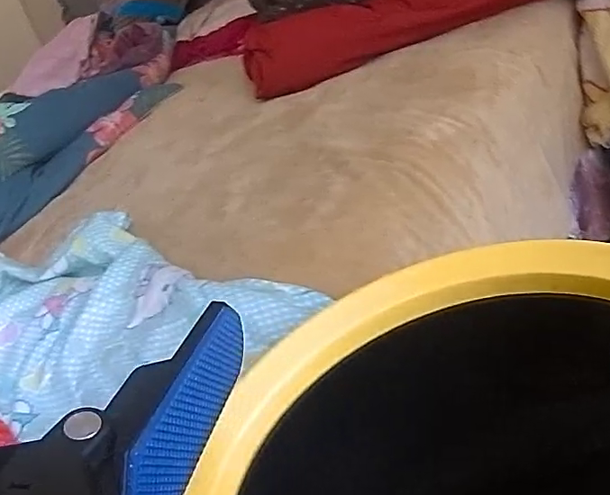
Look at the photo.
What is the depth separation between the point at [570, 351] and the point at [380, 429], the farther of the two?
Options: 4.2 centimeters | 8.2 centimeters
4.2 centimeters

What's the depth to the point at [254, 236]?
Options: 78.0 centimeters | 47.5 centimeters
47.5 centimeters

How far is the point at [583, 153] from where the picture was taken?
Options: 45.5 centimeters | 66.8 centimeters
66.8 centimeters

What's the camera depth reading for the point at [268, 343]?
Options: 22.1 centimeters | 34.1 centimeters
34.1 centimeters

